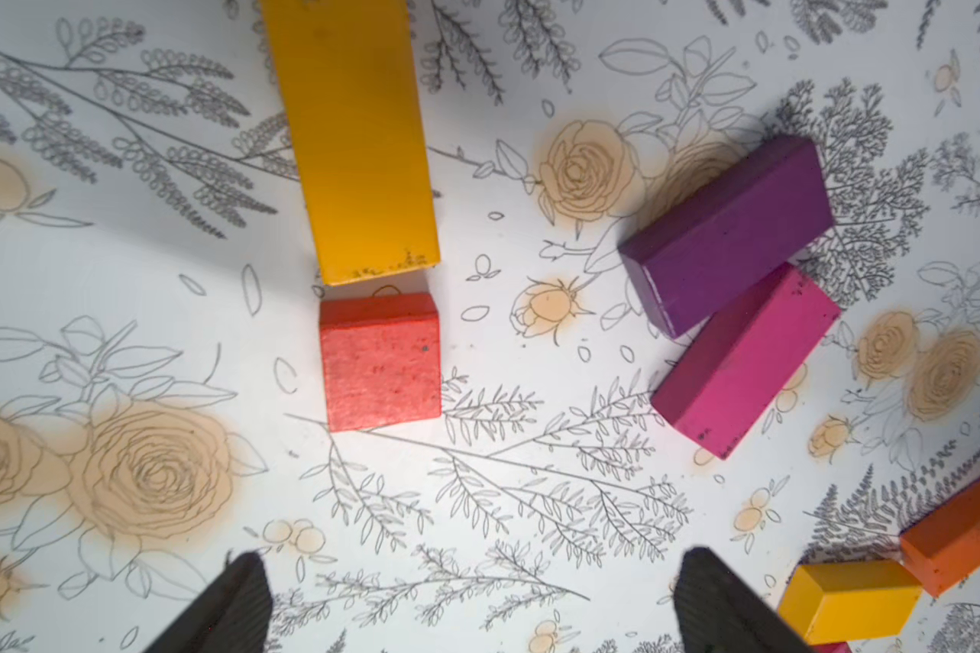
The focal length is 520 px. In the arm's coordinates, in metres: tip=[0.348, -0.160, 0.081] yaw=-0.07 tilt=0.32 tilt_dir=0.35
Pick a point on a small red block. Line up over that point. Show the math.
Small red block: pixel (380, 359)
Spot straight below the gripper: (415, 420)
Gap right in the image ≈ -0.007 m
Gap up in the image ≈ 0.018 m
Image right, in the arm's axes = (cos(yaw), sin(yaw)) = (cos(-0.07), sin(-0.07)) = (0.998, -0.070)
Image up, in the arm's axes = (-sin(yaw), cos(yaw)) = (0.070, 0.998)
Move = gap right × image right + gap up × image up = -0.007 × (0.998, -0.070) + 0.018 × (0.070, 0.998) = (-0.006, 0.018) m
New position = tip + move = (0.348, -0.160) + (-0.006, 0.018) = (0.342, -0.142) m
Distance to move = √((-0.006)² + 0.018²) = 0.019 m
Lined up before moving (within 0.02 m)? 0.019 < 0.02, so yes
